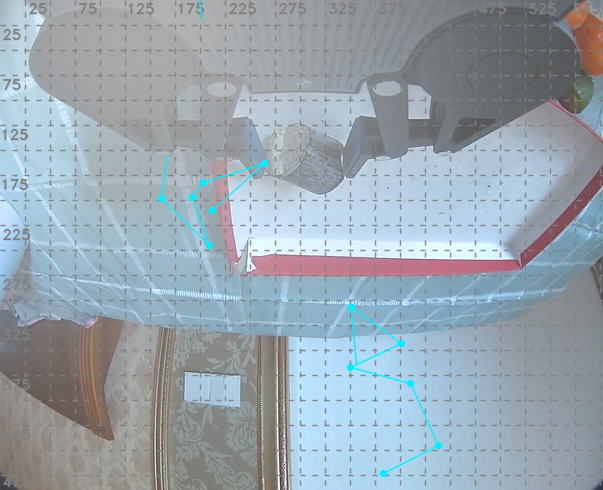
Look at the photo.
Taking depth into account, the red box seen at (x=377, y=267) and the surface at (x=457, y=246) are 96 millimetres apart.
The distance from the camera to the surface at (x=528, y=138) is 156 millimetres.
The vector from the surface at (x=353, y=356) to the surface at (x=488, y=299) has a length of 443 millimetres.
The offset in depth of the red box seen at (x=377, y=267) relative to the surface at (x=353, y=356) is -498 millimetres.
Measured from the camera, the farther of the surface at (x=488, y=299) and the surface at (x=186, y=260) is the surface at (x=488, y=299).
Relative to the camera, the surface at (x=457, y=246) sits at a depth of 264 millimetres.
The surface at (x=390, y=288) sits 362 millimetres from the camera.
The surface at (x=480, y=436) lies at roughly 538 millimetres from the camera.
